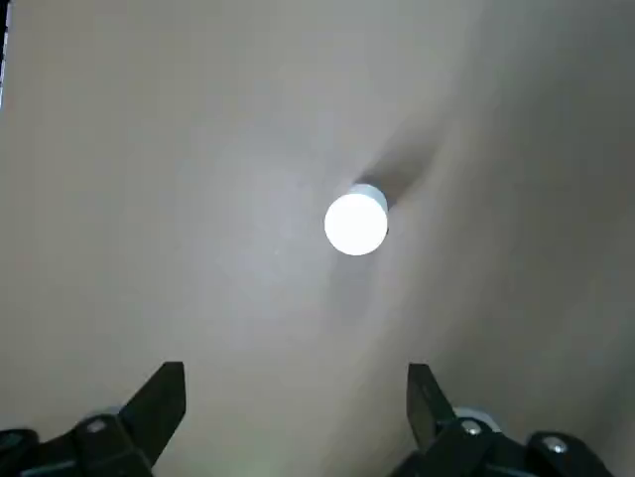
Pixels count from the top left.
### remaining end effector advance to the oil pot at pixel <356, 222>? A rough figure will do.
approximately 22 centimeters

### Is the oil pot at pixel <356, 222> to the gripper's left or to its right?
right

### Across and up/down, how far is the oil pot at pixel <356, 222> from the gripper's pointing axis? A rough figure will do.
right by 4 centimeters / up by 4 centimeters

